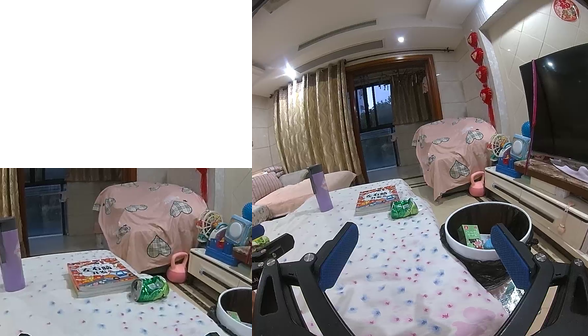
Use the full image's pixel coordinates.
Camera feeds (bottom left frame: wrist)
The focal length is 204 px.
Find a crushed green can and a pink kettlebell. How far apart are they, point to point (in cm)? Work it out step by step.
Crushed green can: pixel (150, 288), depth ~ 48.3 cm
Pink kettlebell: pixel (177, 267), depth ~ 168.2 cm
Offset across the image ~ 45.8 cm
Depth offset = 168.2 - 48.3 = 119.9 cm
Straight-line distance = sqrt(offset across the image**2 + depth offset**2) = sqrt(45.8**2 + 119.9**2) = 128.3 cm
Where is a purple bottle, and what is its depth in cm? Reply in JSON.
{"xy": [10, 254], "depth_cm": 46.3}
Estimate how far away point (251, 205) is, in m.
1.156
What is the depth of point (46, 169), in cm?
326.4
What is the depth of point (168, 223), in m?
1.616
